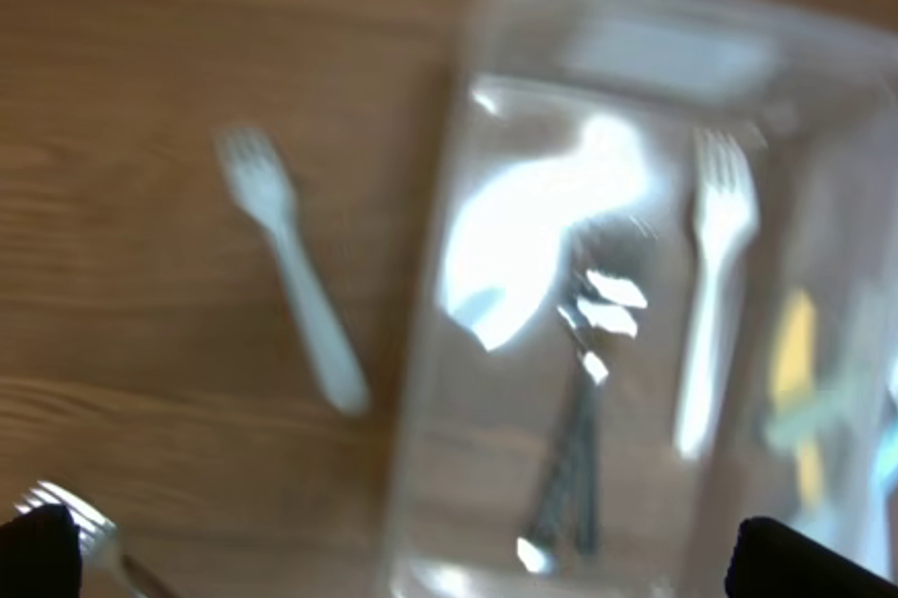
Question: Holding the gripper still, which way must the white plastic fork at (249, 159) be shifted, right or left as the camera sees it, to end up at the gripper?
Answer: right

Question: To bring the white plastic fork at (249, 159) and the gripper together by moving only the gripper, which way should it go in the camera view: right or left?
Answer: left

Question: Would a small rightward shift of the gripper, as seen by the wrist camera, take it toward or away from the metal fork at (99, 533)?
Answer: away from

